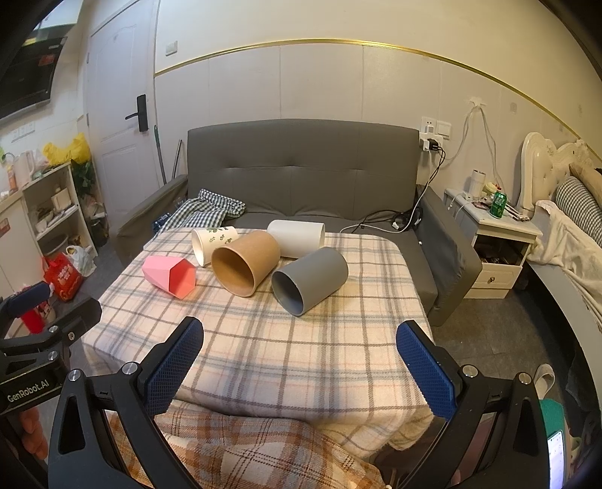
Question: Is the grey cylindrical cup at pixel x=301, y=284 positioned on the right or on the left of the white cup at pixel x=210, y=238, as seen in the image?
Answer: Right.

Question: Would the brown paper cup at pixel x=251, y=255 turn out narrow enough for fingers spreading to 4 centimetres?
Answer: No.

Question: Is the grey cylindrical cup at pixel x=301, y=284 more than 3 centimetres wide from edge to edge?
Answer: Yes.

Question: Tell me the move, in the camera's own directions (left/right, up/down, forward/back), that brings the grey cylindrical cup at pixel x=301, y=284 to where the brown paper cup at pixel x=251, y=255 is. (Unit: cm)
Answer: 7.2 centimetres left / 3.6 centimetres up / 3.7 centimetres forward.

